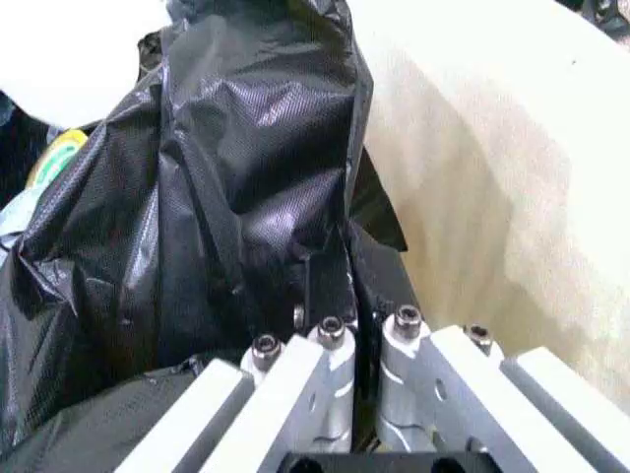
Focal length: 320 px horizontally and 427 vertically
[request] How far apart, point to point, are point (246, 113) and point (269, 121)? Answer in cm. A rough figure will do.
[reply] 1 centimetre
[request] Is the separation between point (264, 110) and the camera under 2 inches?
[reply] No
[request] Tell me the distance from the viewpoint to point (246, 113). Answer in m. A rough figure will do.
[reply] 0.12 metres
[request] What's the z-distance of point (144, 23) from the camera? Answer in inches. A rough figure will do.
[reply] 19 inches
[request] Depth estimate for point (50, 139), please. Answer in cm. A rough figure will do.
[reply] 60 centimetres
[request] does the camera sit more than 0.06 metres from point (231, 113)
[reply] Yes
